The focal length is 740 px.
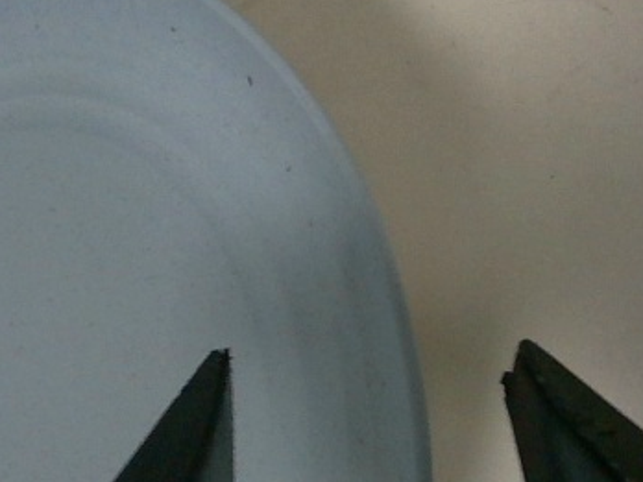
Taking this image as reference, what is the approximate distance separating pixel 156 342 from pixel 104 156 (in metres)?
0.048

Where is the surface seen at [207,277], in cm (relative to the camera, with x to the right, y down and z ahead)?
(-2.6, 0.8, 16.7)

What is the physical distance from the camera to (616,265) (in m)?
0.148

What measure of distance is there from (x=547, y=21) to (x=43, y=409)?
14.7 centimetres

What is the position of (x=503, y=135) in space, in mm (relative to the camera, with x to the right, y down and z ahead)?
(39, -23, 158)

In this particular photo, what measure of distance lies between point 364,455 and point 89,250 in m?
0.085

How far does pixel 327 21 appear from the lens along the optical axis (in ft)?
0.579

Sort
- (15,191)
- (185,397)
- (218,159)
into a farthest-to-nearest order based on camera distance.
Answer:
(15,191)
(218,159)
(185,397)

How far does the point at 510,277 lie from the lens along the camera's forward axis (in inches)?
6.06

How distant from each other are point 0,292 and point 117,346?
1.51 inches

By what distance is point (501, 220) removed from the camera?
15.6cm

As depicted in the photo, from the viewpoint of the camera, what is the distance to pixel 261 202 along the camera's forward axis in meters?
0.159

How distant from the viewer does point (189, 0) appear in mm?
151

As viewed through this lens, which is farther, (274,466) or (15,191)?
(15,191)

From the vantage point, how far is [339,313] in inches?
5.65

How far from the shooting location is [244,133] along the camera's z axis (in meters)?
0.155

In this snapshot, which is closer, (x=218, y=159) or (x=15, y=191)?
(x=218, y=159)

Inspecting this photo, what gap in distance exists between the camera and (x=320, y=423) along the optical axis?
0.148 meters

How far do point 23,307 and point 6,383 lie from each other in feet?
0.063

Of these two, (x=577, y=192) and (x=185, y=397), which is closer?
(x=185, y=397)

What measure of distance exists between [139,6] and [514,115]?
0.283 feet

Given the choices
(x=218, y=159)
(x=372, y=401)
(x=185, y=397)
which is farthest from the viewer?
(x=218, y=159)

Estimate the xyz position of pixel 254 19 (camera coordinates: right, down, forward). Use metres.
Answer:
(-0.017, -0.056, 0.183)
